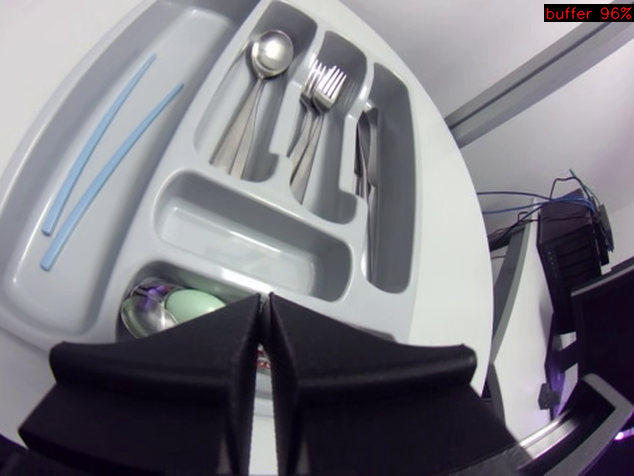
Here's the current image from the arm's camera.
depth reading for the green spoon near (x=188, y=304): 6.1 inches
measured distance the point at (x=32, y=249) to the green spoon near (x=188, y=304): 4.1 inches
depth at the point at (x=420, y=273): 12.4 inches
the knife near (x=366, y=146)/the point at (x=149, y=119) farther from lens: the knife near (x=366, y=146)
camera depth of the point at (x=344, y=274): 7.9 inches
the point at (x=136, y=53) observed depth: 7.2 inches
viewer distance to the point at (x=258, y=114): 9.5 inches
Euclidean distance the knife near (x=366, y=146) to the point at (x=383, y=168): 1.2 inches
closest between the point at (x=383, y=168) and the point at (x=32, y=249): the point at (x=32, y=249)
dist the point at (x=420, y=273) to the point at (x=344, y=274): 5.9 inches
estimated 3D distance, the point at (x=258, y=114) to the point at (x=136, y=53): 4.9 inches
